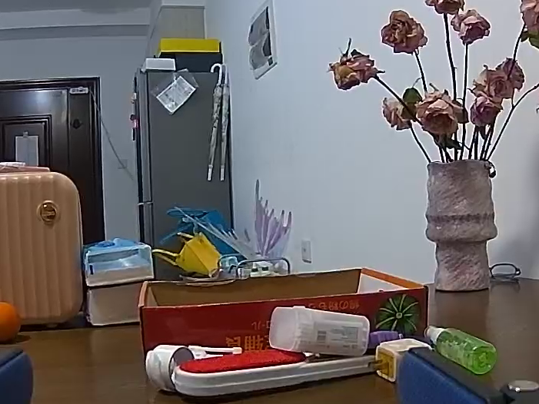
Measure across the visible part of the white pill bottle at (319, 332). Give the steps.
True size: about 10.0 cm
Endpoints: (269, 325), (367, 340)
Apparent size = sqrt((367 - 269)^2 + (340 - 325)^2) = 99 px
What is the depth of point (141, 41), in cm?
516.7
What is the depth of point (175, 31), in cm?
418.1
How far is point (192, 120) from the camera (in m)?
3.54
